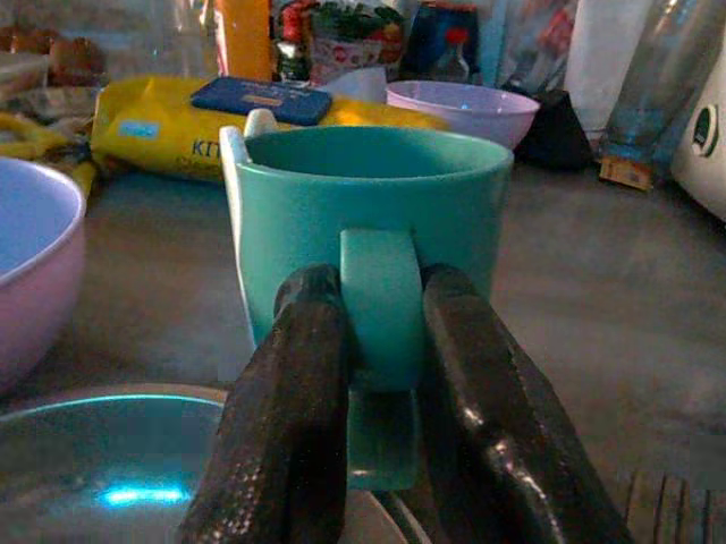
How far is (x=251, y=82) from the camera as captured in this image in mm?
345

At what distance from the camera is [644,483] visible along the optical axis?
14.7cm

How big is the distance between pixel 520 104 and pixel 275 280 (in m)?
0.38

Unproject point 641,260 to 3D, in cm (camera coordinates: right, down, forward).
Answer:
(17.8, -0.4, 29.0)

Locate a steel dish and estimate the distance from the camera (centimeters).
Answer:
(125, 465), 12.9 centimeters

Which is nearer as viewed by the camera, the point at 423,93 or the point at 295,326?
the point at 295,326

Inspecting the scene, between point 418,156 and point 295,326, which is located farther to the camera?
point 418,156

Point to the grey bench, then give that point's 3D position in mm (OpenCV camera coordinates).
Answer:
(589, 306), at (118, 21, 237)

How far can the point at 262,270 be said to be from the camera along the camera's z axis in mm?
116

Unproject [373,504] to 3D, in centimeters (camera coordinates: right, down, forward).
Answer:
(0.3, 6.3, 12.0)

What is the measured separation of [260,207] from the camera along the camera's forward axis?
0.11m

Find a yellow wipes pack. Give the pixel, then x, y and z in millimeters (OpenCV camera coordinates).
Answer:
[170, 136], at (-124, -84, 292)

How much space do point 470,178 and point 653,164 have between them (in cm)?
44.5

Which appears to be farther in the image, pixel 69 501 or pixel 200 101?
pixel 200 101

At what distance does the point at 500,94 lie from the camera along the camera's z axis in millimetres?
439

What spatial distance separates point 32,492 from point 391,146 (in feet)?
0.51

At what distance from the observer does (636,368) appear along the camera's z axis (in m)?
0.20

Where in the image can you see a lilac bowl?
[465, 111]

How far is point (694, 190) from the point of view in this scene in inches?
14.05

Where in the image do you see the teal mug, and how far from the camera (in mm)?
[369,221], 98 mm

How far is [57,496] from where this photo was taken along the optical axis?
0.12m

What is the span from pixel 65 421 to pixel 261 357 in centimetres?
9.6
